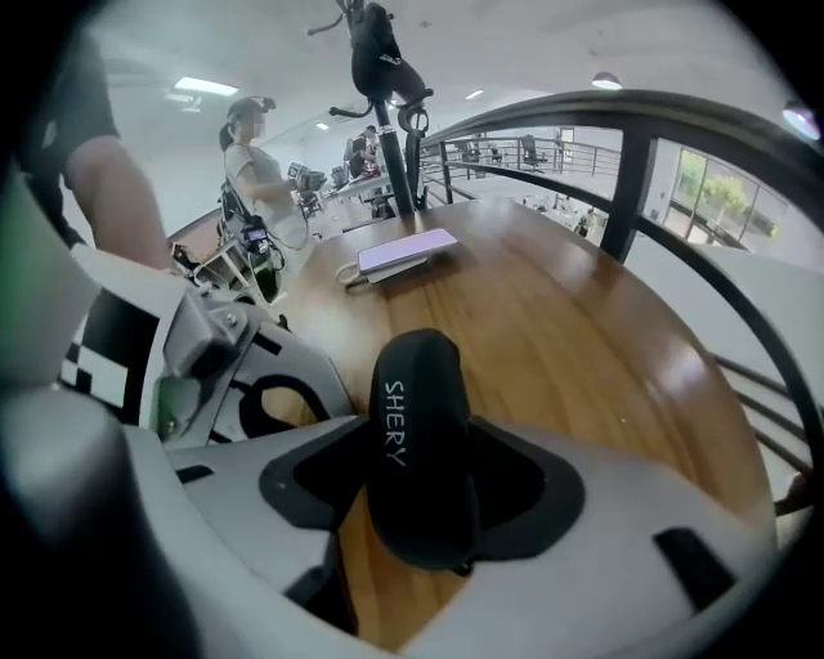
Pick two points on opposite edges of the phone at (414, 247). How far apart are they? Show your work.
Physical size ≈ 16.0 cm
Opposite edges: (358, 263), (454, 237)
Size in pixels = √((454 - 358)² + (263 - 237)²) = 99 px
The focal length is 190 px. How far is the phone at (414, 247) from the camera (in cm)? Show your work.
Distance = focal length × physical size / size in pixels = 190 × 16.0 / 99 = 30.7 cm
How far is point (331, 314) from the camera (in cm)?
26.7
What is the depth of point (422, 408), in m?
0.106
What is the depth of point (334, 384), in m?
0.116
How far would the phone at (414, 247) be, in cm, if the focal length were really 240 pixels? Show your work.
Distance = focal length × physical size / size in pixels = 240 × 16.0 / 99 = 38.8 cm
